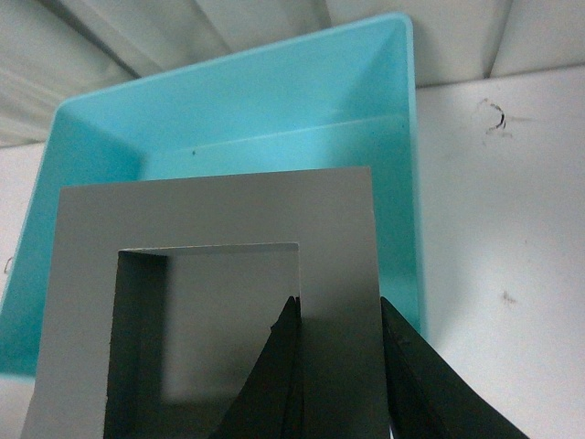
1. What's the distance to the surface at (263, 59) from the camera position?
26.4 cm.
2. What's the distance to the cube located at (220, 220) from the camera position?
9.4 cm.
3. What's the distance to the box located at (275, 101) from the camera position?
31.0 cm.
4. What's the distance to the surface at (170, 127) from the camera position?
35.9 cm.
